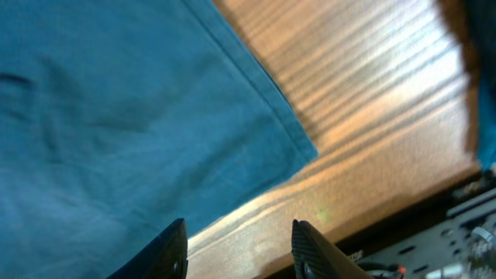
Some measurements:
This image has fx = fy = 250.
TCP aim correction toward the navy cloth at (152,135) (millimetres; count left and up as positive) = 65, 1
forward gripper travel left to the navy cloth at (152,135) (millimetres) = 86
